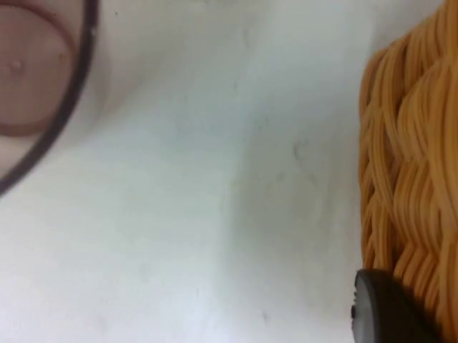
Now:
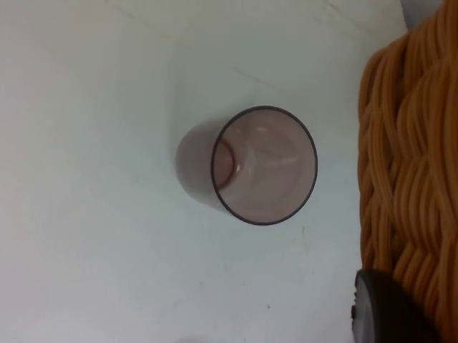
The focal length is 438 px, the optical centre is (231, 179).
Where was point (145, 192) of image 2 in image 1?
out of view
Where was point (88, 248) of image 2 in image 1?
out of view
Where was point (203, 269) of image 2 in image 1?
[95, 289]
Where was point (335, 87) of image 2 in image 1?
out of view
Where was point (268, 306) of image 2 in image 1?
[270, 318]
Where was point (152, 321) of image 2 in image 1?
out of view
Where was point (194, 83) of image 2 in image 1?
out of view
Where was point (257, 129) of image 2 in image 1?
out of view
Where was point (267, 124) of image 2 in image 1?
out of view
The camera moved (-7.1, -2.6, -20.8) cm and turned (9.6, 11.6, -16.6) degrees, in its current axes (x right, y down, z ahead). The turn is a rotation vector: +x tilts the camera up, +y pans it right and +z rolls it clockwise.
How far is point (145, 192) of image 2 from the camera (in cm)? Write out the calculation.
Same point in image 1: out of view, so can't triangulate
Depth by eye ≈ 32.8 cm
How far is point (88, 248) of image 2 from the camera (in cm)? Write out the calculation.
Same point in image 1: out of view, so can't triangulate
Depth by eye ≈ 31.3 cm
